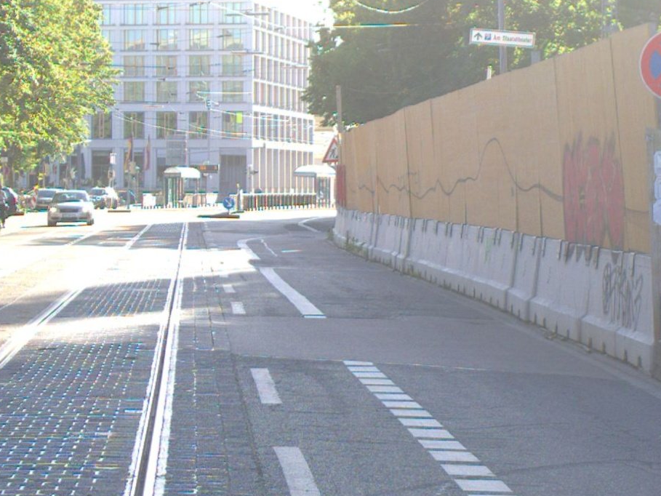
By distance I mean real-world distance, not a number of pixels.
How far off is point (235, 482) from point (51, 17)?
6332cm

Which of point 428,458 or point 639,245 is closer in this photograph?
point 428,458

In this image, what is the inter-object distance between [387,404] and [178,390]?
151 cm

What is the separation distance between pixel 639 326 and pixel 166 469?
35.7 feet

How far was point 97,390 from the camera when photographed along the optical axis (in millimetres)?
18434

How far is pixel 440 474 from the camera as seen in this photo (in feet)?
44.4

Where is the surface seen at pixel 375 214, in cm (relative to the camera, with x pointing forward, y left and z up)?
(6261, -113, 82)

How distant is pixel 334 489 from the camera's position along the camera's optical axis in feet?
41.5

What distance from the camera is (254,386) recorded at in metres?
19.0

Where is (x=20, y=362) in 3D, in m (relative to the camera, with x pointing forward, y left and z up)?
(21.19, 2.64, -0.97)

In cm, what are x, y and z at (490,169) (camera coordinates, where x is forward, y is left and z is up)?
(3686, -236, 114)

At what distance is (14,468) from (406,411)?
4593 millimetres

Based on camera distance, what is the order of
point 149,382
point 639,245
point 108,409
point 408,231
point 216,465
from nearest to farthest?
point 216,465
point 108,409
point 149,382
point 639,245
point 408,231

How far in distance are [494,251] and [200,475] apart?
23292 mm

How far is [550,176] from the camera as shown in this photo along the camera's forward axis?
30.3m

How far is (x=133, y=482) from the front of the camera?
41.1ft

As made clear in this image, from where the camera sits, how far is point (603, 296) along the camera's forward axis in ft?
84.3

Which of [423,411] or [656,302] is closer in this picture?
[423,411]

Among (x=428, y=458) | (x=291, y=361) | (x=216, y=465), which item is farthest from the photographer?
(x=291, y=361)

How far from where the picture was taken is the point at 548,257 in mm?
30308

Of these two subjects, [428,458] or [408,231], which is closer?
[428,458]

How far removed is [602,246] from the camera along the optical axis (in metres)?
26.3

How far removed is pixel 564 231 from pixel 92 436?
15257mm
